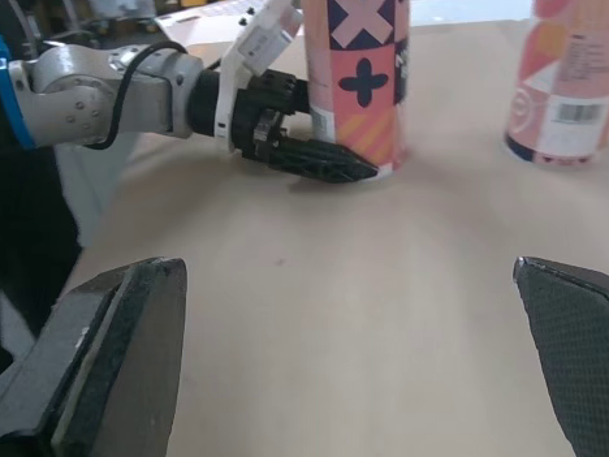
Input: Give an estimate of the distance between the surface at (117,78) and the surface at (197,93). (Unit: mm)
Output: 56mm
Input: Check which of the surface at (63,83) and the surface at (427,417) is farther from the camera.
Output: the surface at (63,83)
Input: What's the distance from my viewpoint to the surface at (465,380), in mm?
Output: 233mm
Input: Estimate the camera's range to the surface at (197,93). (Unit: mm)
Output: 374mm
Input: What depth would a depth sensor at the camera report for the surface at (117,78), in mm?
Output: 363mm
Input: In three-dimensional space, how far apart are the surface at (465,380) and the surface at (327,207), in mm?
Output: 150mm
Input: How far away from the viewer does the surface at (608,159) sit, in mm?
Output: 361mm
